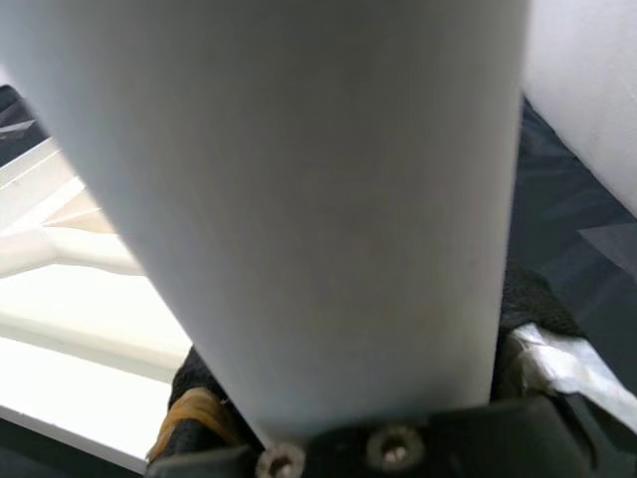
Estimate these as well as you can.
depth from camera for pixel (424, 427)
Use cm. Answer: Approx. 6.1 cm
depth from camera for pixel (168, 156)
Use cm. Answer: Approx. 4.8 cm
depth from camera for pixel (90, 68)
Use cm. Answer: Approx. 4.4 cm
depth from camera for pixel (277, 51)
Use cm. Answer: Approx. 4.2 cm
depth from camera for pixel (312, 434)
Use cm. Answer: Approx. 7.4 cm
